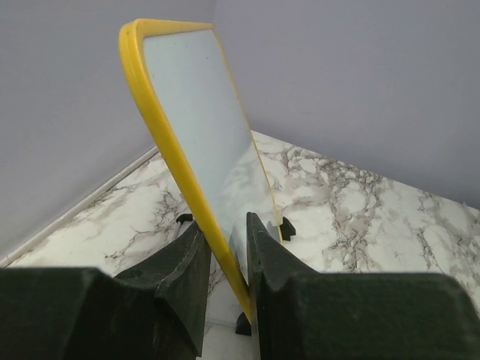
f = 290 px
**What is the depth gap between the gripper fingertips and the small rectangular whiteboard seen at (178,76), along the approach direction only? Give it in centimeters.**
3.2 cm

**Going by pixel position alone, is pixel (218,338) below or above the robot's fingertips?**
below

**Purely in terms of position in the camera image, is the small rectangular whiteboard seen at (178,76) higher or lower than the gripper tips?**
higher

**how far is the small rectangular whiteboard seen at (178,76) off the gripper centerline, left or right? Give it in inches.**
left 0.8 in

